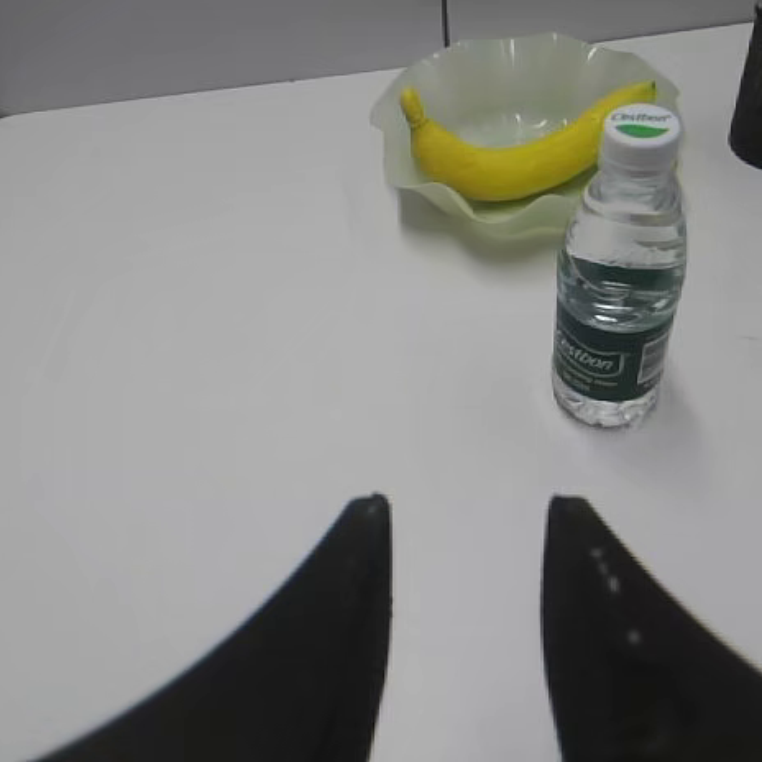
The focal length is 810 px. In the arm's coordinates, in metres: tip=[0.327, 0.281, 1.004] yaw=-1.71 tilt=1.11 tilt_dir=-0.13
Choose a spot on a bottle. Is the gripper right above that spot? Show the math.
Bottle: pixel (619, 276)
Where the gripper would land: below the picture
Offset right in the picture ≈ 0.069 m
Offset up in the picture ≈ 0.207 m
Picture right, in the arm's axes = (cos(yaw), sin(yaw)) = (cos(-1.71), sin(-1.71)) = (-0.139, -0.990)
Picture up, in the arm's axes = (-sin(yaw), cos(yaw)) = (0.990, -0.139)
Move = offset right × picture right + offset up × picture up = 0.069 × (-0.139, -0.990) + 0.207 × (0.990, -0.139) = (0.195, -0.097) m
New position = tip + move = (0.327, 0.281) + (0.195, -0.097) = (0.522, 0.184) m
Distance to move = √(0.195² + (-0.097)²) = 0.218 m
Lined up (within 0.02 m)? 0.218 ≥ 0.02, so no
